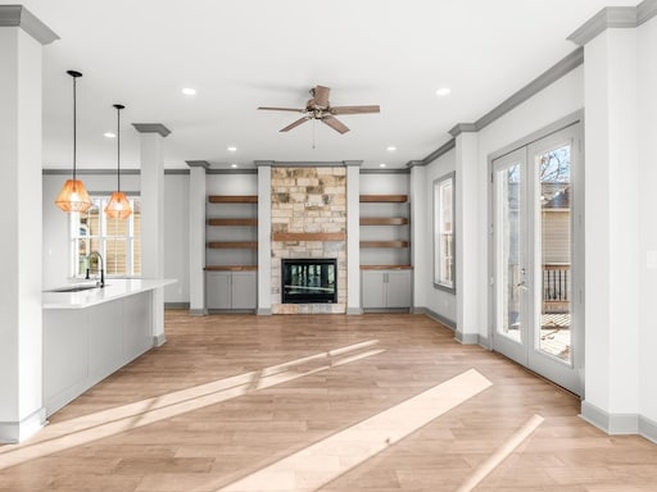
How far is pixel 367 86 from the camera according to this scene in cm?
418

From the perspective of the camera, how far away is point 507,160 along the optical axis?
4.77 metres

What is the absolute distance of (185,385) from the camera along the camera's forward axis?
3.85 metres

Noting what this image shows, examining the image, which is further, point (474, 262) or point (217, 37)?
point (474, 262)

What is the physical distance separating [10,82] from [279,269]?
18.0 feet

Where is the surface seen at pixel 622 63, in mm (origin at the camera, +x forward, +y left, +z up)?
(2998, -2007, 1249)

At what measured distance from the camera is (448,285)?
272 inches

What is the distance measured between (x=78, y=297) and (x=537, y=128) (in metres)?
4.40

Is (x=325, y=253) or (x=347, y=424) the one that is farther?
(x=325, y=253)

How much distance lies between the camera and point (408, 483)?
2329 millimetres

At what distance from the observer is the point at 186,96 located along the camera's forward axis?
171 inches

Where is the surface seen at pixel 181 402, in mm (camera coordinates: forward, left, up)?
(3413, 1213, -1296)

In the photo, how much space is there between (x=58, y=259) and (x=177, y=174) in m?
2.92

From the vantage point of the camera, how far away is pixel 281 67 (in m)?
3.70

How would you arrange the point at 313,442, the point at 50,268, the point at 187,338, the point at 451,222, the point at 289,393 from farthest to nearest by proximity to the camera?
1. the point at 50,268
2. the point at 451,222
3. the point at 187,338
4. the point at 289,393
5. the point at 313,442

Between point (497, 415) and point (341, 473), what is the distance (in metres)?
1.46

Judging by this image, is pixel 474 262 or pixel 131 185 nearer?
pixel 474 262

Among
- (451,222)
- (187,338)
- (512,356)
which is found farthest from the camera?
(451,222)

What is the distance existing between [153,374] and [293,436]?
1978 mm

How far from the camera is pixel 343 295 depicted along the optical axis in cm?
790

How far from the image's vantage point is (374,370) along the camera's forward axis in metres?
4.34

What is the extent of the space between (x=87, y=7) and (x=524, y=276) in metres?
4.42

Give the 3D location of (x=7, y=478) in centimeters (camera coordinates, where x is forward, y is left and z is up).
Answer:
(227, 180, -131)
